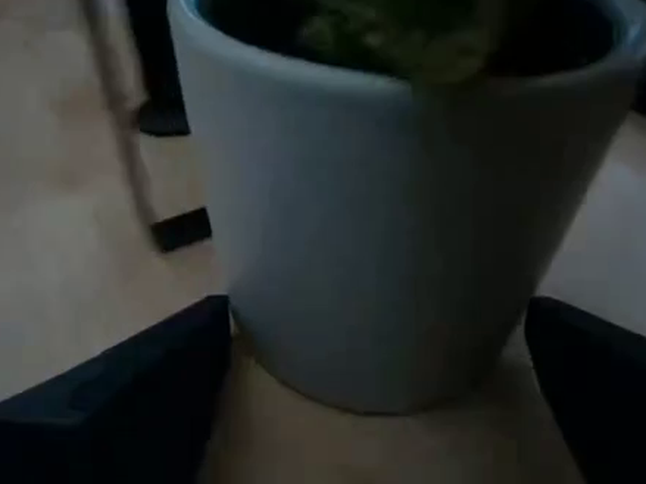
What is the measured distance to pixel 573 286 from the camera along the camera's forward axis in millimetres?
132

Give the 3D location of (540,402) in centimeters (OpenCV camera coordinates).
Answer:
(4.9, 3.6, 10.6)

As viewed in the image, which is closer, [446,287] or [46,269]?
[446,287]

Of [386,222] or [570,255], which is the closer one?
[386,222]

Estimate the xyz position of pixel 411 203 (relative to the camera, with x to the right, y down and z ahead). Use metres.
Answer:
(0.012, -0.005, 0.064)

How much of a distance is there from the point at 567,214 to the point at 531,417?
5.2cm

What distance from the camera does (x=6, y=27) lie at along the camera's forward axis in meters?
0.26

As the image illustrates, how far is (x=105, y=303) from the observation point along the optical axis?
0.403ft

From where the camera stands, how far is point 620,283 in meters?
0.13

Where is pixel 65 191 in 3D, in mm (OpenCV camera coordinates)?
(-83, -16, 156)

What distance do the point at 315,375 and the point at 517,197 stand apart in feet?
0.18

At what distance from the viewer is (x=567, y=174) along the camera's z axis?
0.216 ft

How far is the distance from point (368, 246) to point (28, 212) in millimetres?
125

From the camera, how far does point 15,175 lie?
161 millimetres

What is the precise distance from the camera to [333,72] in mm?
56

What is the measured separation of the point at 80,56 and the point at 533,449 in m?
0.25

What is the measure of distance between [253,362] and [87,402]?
0.171ft

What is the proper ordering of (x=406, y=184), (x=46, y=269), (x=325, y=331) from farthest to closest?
1. (x=46, y=269)
2. (x=325, y=331)
3. (x=406, y=184)

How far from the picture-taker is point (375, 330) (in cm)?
8.4

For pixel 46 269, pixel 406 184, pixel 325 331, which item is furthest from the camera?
pixel 46 269

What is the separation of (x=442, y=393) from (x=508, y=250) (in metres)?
0.04

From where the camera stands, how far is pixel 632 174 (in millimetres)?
172
